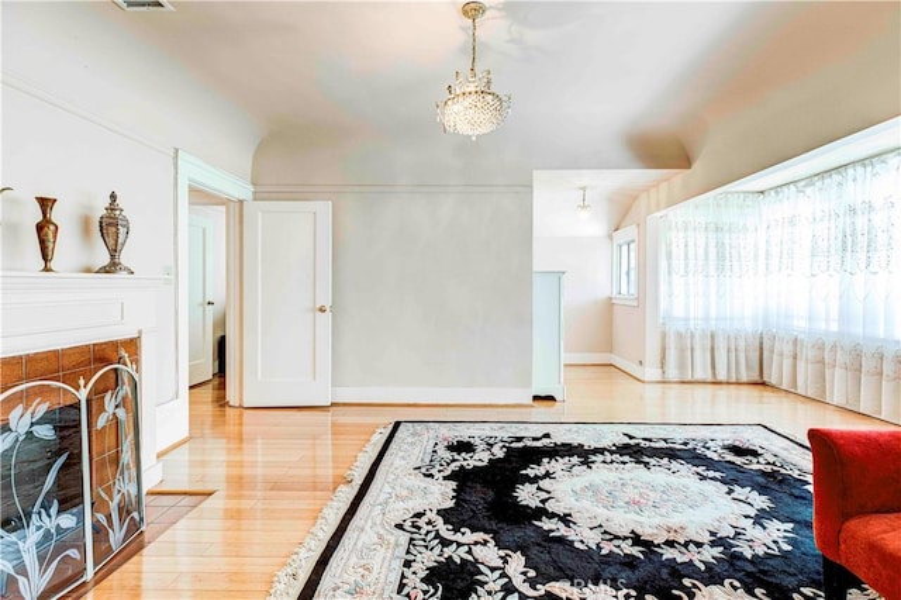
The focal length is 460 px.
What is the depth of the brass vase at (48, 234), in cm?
221.9
